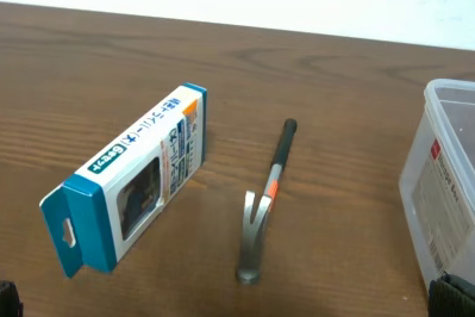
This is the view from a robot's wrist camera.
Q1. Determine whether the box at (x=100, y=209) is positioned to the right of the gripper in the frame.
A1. nope

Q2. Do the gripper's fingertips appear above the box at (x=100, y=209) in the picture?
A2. nope

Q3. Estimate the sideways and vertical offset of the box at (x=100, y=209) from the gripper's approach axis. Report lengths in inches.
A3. 3.1 in left, 2.0 in down

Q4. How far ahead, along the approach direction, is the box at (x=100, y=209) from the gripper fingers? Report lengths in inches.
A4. 4.6 in

